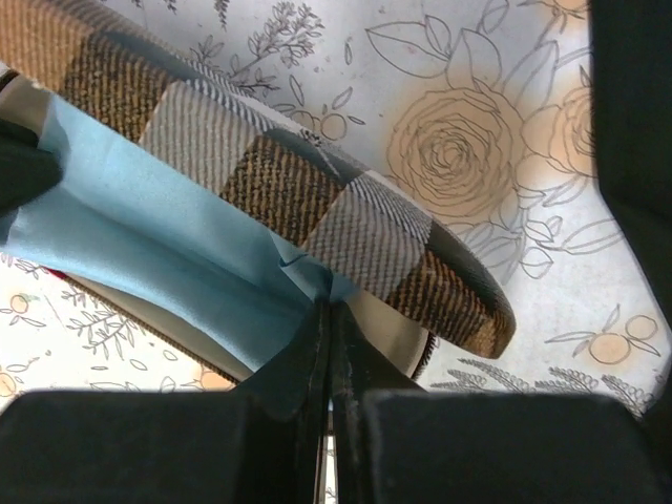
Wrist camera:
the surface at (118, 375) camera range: 18 centimeters
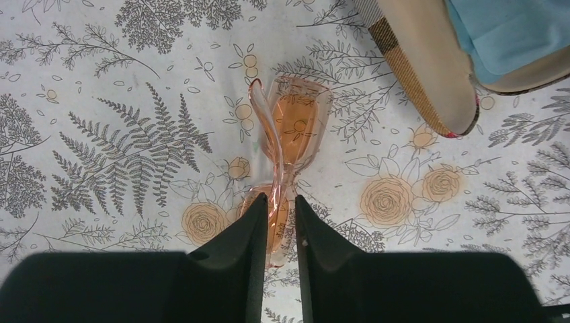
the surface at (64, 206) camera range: 25 centimeters
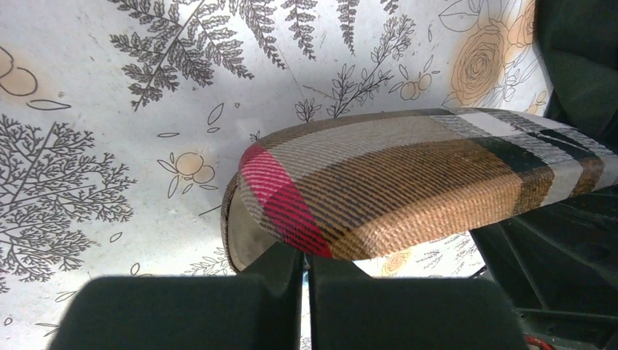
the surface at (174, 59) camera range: 10 centimeters
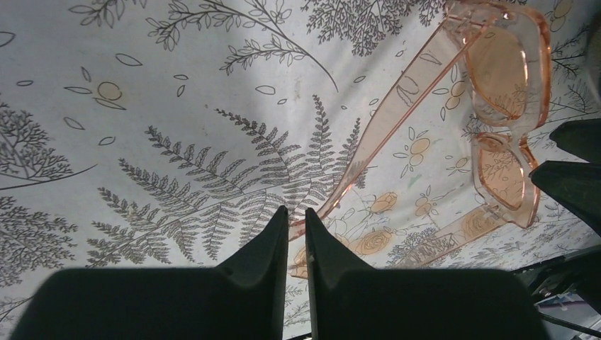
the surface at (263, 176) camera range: 16 centimeters
